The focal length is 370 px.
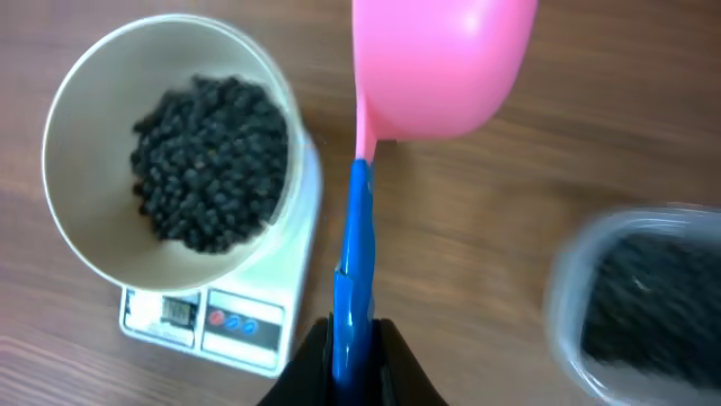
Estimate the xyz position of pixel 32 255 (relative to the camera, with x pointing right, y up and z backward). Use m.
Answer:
(-0.311, -0.051, -0.346)

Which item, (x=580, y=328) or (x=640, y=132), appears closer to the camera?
(x=580, y=328)

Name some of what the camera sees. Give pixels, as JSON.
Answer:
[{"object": "pink scoop", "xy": [439, 56]}, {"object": "clear tub", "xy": [642, 294]}]

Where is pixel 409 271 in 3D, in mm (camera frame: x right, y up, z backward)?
(43, -56, -297)

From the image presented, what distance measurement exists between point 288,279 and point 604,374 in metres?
0.223

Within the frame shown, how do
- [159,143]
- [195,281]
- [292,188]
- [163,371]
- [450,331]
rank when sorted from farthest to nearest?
[163,371], [450,331], [159,143], [195,281], [292,188]

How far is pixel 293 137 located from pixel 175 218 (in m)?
0.122

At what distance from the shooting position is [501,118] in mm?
290

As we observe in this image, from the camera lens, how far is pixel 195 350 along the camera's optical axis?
0.303m

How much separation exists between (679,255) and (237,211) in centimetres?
28.4

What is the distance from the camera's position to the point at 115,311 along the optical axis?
1.091 feet

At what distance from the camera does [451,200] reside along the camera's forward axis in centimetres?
29.4

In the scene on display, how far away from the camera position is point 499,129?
29.0 cm

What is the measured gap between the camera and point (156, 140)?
0.268 metres

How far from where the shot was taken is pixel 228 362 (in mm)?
299

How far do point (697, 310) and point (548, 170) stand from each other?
0.126 m

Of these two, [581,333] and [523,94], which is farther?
[523,94]

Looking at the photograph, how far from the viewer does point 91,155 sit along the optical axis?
0.826ft
